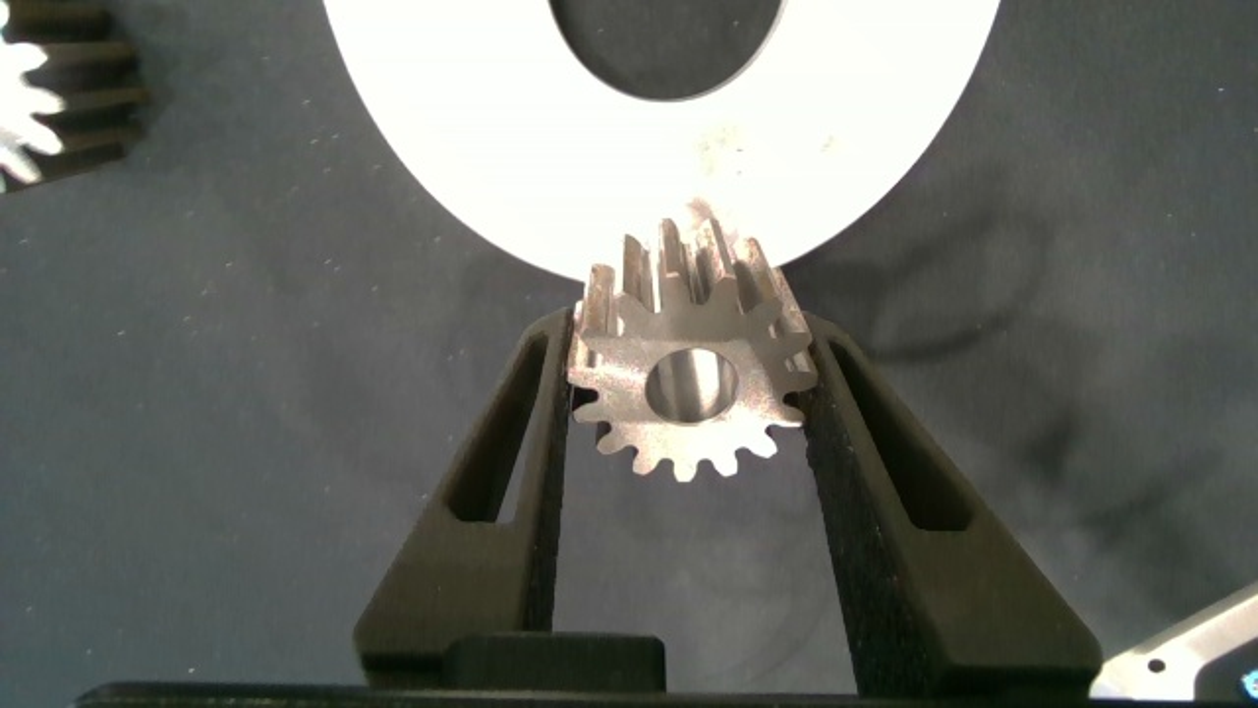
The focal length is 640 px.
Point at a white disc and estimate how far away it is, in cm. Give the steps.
Pixel: (561, 160)
Edge pixels: (386, 139), (930, 139)
Size in pixels = 930 - 386 = 544 px
Real size ≈ 12.5 cm
Distance from the camera = focal length × real size / size in pixels = 640 × 12.5 / 544 = 14.7 cm
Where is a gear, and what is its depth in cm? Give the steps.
Pixel: (688, 354)
Edge pixels: (571, 351), (806, 351)
Size in pixels = 806 - 571 = 235 px
Real size ≈ 3.9 cm
Distance from the camera = focal length × real size / size in pixels = 640 × 3.9 / 235 = 10.6 cm
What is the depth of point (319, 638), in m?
0.221
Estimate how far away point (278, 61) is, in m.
0.139
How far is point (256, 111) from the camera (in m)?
0.143
